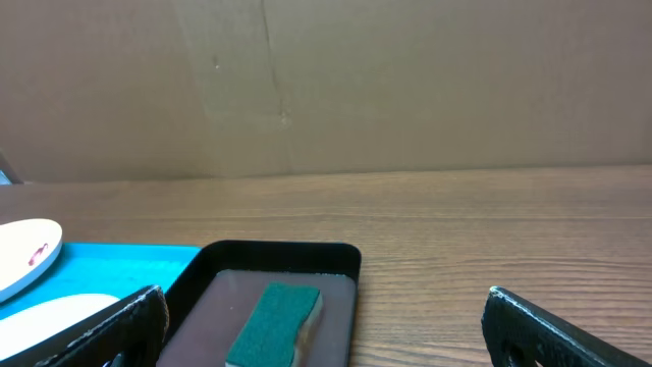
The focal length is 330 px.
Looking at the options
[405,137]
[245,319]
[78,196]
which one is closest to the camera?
[245,319]

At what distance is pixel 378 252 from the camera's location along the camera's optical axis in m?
0.41

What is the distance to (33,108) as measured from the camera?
0.70 metres

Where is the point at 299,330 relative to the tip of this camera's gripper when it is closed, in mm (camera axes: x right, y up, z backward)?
(-20, -90, -182)

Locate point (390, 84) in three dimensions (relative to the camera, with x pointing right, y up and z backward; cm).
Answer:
(11.2, 16.2, -54.6)

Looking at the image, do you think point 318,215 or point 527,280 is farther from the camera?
point 318,215

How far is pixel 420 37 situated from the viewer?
50.6cm

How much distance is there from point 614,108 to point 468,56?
0.24 m

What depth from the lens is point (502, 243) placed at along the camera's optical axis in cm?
39.9

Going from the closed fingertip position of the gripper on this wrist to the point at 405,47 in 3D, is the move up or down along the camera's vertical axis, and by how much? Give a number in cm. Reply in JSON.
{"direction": "up", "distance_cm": 24.6}

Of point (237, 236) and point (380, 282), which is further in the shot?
point (237, 236)

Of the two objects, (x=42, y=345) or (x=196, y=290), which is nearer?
(x=42, y=345)

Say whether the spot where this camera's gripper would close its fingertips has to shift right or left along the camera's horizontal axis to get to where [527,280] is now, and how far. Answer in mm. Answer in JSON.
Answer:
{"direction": "right", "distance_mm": 211}

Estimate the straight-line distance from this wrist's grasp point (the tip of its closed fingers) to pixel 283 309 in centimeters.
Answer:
22.3

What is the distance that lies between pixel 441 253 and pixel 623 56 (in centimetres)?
40.5

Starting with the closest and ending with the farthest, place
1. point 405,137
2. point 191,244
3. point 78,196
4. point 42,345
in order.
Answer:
point 42,345, point 191,244, point 405,137, point 78,196

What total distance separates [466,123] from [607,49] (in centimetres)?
21.1

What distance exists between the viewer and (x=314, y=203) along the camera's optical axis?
1.785 ft

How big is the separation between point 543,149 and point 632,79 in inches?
5.77

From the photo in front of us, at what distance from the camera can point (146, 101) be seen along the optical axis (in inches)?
25.02

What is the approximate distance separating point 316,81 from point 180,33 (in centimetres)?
24.6

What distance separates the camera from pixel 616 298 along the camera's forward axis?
0.31 meters

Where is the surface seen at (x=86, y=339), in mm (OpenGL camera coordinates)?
(-47, -31, -65)

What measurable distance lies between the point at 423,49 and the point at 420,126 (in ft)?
0.41

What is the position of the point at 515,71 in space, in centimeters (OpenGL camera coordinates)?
(29.8, 17.1, -50.7)

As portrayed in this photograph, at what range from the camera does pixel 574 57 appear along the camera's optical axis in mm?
486

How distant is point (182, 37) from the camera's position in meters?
0.56
